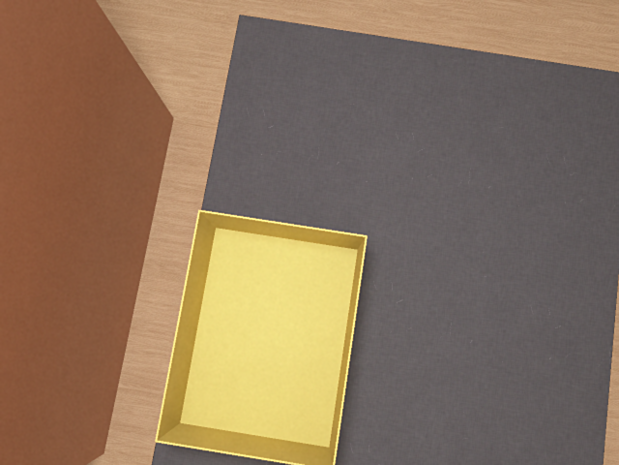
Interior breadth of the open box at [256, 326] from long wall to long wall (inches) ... 11.1in
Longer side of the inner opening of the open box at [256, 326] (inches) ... 14.8in
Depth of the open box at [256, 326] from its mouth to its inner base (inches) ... 6.6in
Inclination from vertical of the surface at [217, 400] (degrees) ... 90°
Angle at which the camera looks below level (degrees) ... 81°
